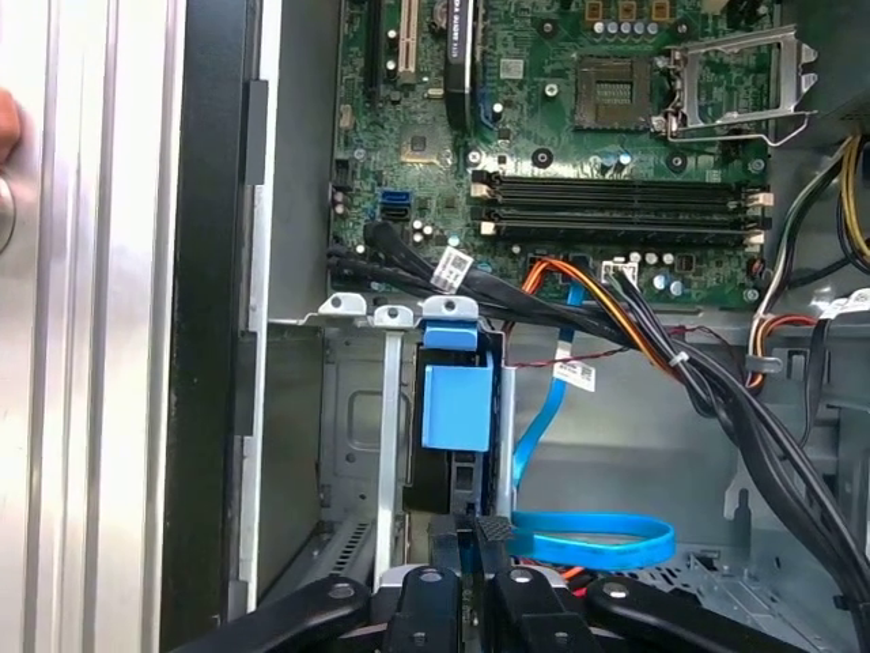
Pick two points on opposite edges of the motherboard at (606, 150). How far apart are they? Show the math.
True span ≈ 24.2 cm
Endpoints: (336, 145), (767, 154)
Span in pixels = √((767 - 336)² + (154 - 145)²) = 431 px
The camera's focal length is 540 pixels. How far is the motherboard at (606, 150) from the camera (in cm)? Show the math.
Distance = focal length × true span / span in pixels = 540 × 24.2 / 431 = 30.3 cm
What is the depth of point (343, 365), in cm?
32.7
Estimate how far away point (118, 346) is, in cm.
34.3
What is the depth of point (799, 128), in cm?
27.4
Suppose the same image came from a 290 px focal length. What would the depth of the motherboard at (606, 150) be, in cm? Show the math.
Distance = focal length × true span / span in pixels = 290 × 24.2 / 431 = 16.3 cm
